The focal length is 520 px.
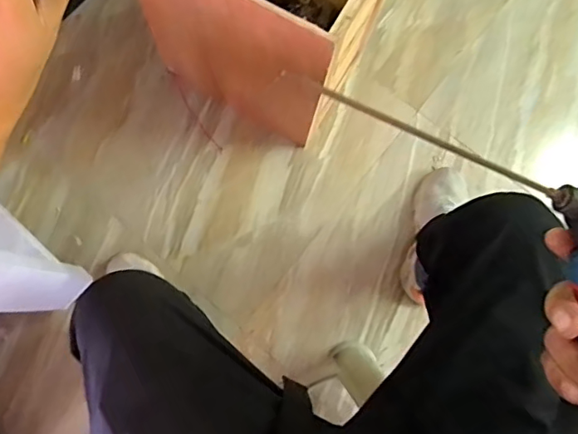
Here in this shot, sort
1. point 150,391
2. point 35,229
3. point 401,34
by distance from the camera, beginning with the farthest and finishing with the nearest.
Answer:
point 401,34 > point 35,229 > point 150,391

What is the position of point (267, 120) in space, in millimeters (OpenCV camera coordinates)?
(-48, -207, 1088)

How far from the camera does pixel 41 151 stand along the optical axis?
1.088 m

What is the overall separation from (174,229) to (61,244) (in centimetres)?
23.7

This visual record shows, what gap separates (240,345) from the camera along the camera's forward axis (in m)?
1.022

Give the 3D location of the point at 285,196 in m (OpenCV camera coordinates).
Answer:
(-0.012, -0.046, 1.103)

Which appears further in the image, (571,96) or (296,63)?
(571,96)

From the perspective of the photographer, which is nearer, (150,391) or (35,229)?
(150,391)

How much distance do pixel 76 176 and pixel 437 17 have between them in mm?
881

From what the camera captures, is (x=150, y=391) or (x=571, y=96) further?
(x=571, y=96)

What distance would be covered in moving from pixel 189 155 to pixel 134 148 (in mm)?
125

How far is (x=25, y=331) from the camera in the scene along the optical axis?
40.07 inches

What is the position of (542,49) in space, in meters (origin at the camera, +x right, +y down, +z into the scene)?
(0.571, -0.383, 1.191)

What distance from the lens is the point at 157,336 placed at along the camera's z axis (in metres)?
0.531

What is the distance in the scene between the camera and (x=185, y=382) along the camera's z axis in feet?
1.685

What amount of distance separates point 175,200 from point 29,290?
0.389 m

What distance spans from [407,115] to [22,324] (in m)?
0.911

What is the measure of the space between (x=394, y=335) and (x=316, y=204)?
30.4 centimetres

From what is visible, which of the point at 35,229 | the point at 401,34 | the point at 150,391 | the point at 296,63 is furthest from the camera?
the point at 401,34

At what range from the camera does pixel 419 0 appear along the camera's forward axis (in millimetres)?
1170

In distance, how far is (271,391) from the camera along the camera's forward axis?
560 millimetres

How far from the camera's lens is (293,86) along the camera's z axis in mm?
869

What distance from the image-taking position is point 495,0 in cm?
118.6
